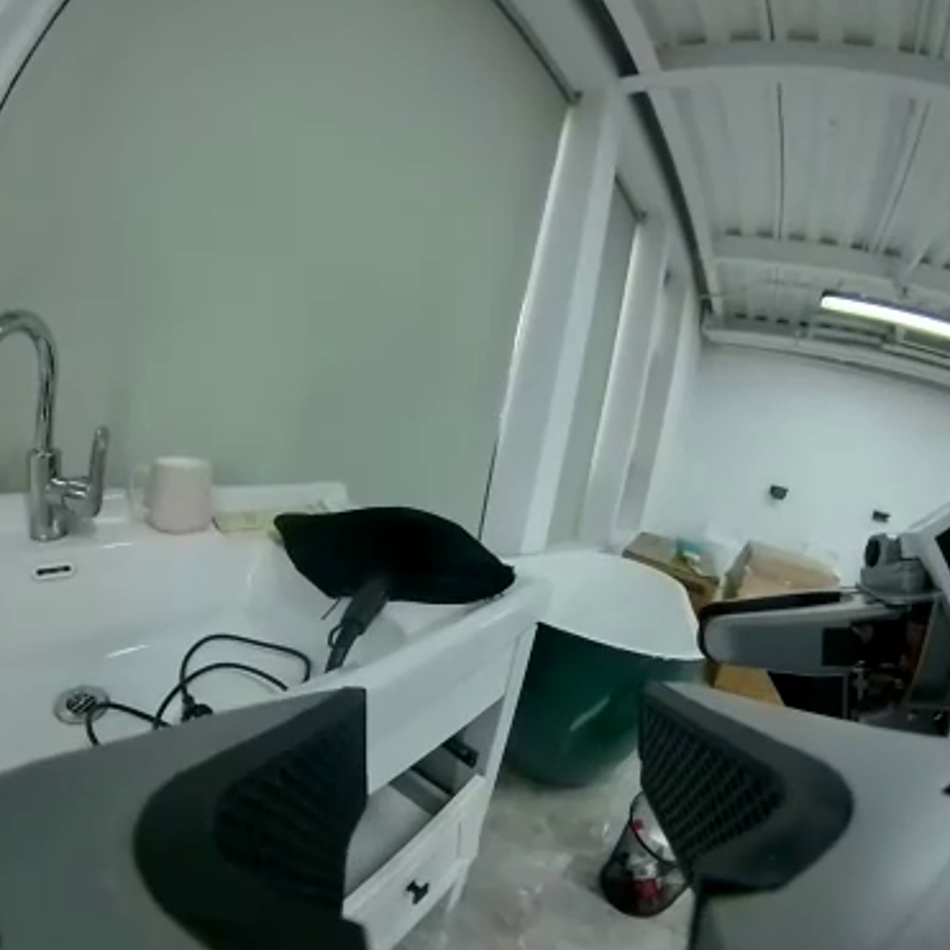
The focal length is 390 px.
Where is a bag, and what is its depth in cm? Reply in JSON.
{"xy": [395, 546], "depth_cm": 46.6}
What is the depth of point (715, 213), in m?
2.26
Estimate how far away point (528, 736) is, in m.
0.87
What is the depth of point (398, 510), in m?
0.52
